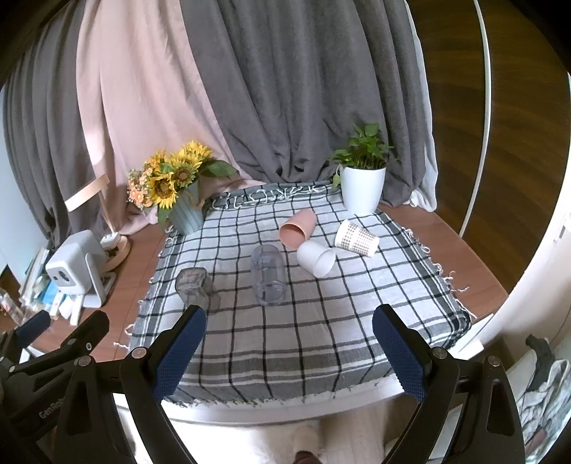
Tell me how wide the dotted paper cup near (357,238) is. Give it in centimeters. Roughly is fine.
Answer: 6 centimetres
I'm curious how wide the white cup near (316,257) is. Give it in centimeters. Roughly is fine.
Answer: 8 centimetres
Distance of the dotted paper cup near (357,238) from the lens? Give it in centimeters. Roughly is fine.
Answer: 48 centimetres
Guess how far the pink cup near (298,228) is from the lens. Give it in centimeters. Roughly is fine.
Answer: 56 centimetres
